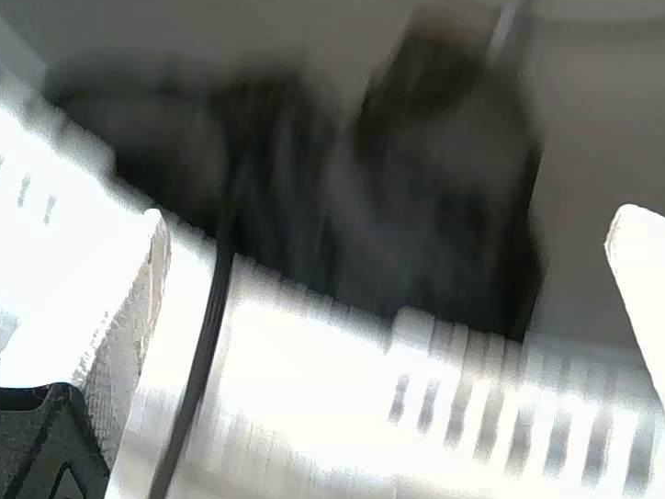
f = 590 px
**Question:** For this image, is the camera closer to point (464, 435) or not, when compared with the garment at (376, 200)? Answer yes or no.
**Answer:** yes

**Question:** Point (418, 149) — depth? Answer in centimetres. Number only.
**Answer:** 29.2

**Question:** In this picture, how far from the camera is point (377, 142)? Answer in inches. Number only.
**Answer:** 11.3

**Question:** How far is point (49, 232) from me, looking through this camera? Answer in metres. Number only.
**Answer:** 0.189

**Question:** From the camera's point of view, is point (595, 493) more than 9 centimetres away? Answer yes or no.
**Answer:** yes

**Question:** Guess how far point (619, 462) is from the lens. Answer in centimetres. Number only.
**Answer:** 16.5

